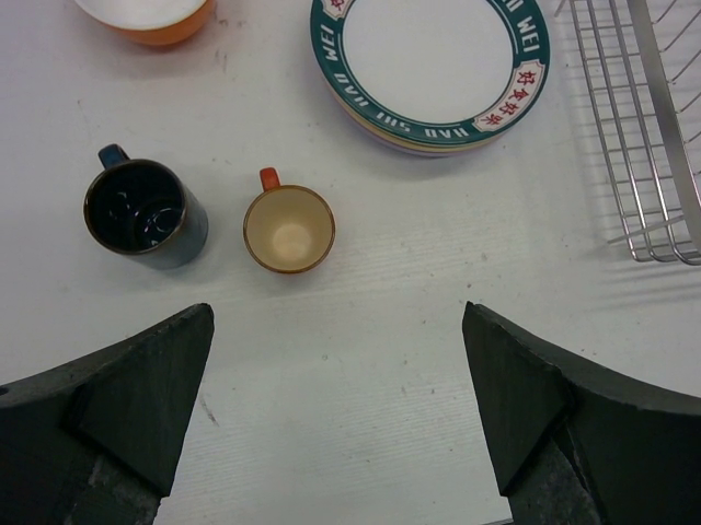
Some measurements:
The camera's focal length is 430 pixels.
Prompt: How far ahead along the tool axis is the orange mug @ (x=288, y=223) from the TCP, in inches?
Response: 6.8 in

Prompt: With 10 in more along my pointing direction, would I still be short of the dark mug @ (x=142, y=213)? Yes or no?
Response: No

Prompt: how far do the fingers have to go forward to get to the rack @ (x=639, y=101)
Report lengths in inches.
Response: 11.9 in

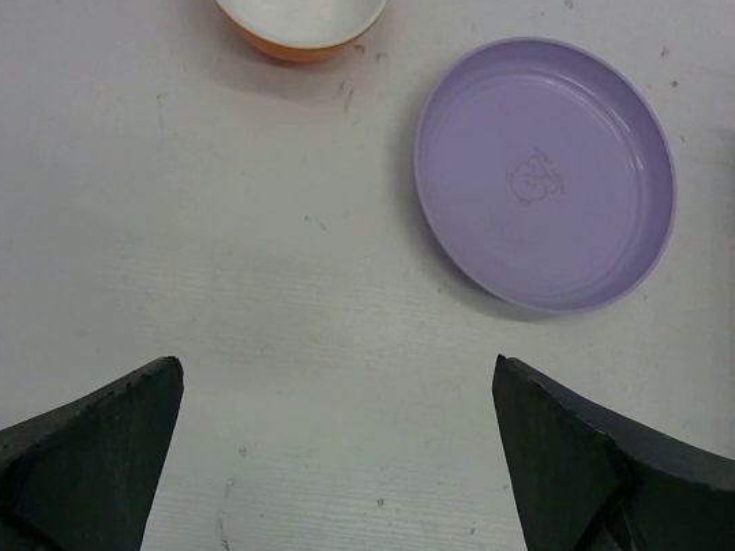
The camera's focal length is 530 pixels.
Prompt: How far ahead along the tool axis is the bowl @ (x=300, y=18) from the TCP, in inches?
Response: 12.3 in

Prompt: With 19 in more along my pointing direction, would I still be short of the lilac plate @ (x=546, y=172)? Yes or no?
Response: No

